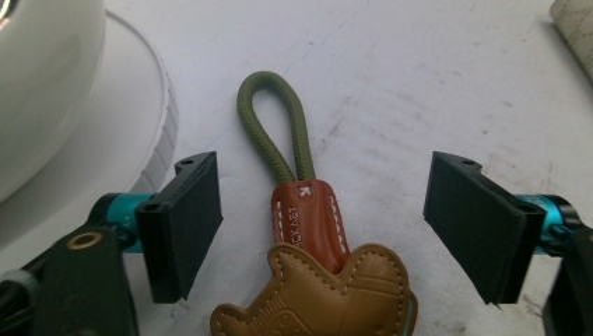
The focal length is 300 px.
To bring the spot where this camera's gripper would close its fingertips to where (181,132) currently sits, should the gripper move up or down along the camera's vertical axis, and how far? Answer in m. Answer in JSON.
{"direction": "up", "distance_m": 0.023}

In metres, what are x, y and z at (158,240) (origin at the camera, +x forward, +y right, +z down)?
(0.065, -0.029, 0.015)

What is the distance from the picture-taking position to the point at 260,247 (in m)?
0.11

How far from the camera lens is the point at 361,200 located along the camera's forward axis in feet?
0.41

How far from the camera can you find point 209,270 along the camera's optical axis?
10.2 centimetres

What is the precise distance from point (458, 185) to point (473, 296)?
0.05 metres

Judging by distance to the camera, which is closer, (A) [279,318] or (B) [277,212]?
(A) [279,318]

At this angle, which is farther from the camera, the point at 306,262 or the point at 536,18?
the point at 536,18

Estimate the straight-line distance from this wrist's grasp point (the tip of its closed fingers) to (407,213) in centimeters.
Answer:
3.9

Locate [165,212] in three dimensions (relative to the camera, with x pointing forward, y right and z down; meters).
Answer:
(0.064, -0.028, 0.009)

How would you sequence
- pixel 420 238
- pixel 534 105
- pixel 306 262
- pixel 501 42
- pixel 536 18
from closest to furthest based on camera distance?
pixel 306 262 < pixel 420 238 < pixel 534 105 < pixel 501 42 < pixel 536 18

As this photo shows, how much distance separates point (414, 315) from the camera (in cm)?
8.4

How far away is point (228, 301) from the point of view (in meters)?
0.10

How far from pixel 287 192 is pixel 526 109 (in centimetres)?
15.3

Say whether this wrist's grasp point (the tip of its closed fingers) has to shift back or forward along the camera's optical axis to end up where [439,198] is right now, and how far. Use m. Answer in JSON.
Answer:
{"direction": "back", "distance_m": 0.021}

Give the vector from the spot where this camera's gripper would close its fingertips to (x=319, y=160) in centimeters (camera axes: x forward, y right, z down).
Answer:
(1.9, 0.0, -1.1)

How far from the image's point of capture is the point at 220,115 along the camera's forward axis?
14.0cm

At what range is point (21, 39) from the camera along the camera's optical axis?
5.6 centimetres

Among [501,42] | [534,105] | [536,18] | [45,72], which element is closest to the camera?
[45,72]

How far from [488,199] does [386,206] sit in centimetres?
5.4

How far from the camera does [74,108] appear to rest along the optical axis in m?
0.08

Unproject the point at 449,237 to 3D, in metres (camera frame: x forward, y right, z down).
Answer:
(0.087, 0.044, 0.020)

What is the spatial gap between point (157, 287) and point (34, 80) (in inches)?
1.97

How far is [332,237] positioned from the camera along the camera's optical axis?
0.10 meters

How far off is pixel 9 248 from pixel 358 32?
7.63 inches

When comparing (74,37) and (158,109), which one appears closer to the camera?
(74,37)

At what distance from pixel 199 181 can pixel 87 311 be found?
0.131 ft
